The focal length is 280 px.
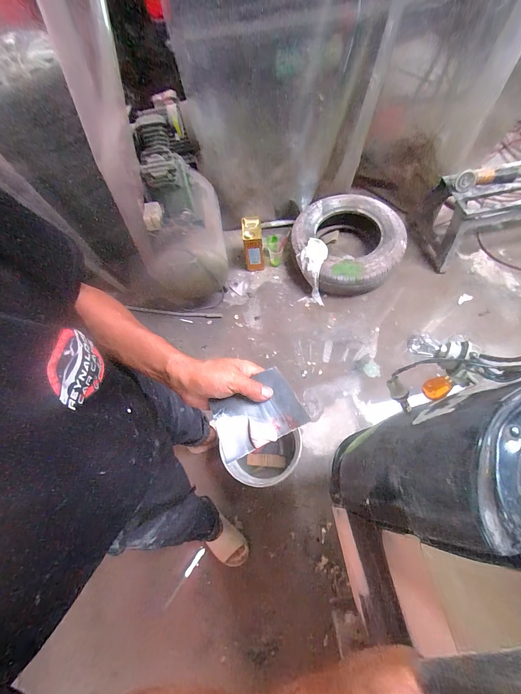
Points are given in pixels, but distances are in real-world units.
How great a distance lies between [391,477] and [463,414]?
0.359ft

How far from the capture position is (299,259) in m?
1.503

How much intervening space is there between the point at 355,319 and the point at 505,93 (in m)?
1.311

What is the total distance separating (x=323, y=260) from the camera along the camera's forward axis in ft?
4.793

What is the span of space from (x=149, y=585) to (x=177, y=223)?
4.941 ft

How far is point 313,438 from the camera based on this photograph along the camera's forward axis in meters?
1.280

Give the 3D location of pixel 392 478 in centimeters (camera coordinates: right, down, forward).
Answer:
(14.3, 14.2, 29.3)

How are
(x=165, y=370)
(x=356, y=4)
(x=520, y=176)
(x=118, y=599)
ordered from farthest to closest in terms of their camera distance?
(x=356, y=4) → (x=520, y=176) → (x=118, y=599) → (x=165, y=370)

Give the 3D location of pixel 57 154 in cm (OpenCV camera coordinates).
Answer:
(-76.9, -73.1, 106.3)

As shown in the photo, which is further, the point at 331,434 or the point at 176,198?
the point at 331,434

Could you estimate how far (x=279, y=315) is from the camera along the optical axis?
1.611 m

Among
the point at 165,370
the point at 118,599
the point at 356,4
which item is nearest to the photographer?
the point at 165,370

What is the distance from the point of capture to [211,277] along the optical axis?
4.423 feet

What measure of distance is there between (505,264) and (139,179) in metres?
2.076

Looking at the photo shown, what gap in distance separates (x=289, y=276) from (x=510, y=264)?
1367 mm

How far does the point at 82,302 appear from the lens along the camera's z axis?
375mm

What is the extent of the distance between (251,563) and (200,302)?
126.4cm

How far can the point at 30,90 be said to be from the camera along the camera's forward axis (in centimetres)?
95.5

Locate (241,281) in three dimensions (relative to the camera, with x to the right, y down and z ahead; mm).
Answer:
(-114, -387, 1652)

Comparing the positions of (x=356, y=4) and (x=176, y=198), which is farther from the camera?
(x=356, y=4)

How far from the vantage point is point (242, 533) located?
3.701 ft

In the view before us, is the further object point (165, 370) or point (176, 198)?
point (176, 198)

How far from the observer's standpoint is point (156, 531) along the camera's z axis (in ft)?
2.109
